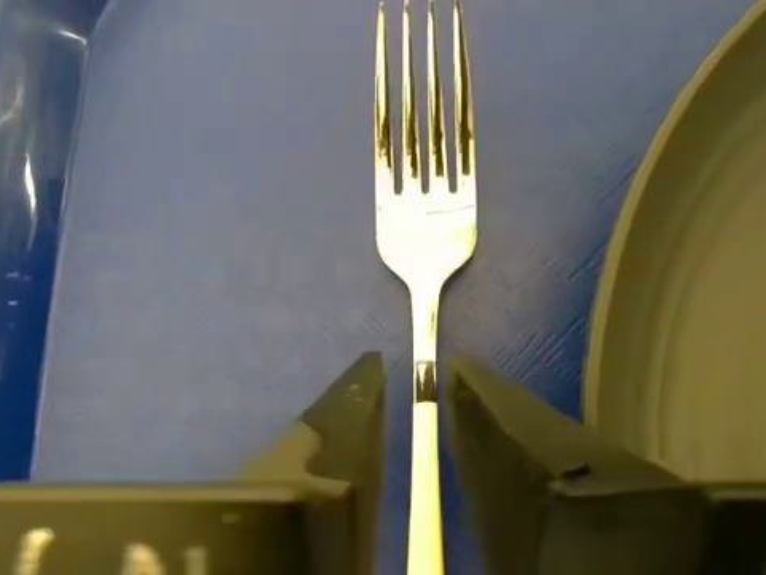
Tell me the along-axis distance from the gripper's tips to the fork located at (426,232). Approx. 29 mm.
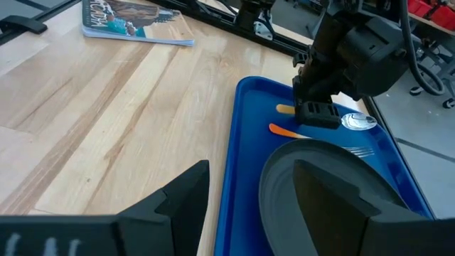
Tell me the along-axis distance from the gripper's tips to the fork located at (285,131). Approx. 290 mm.
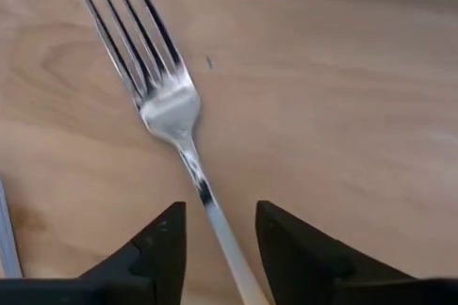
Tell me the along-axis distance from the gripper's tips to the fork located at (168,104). Approx. 26 mm.
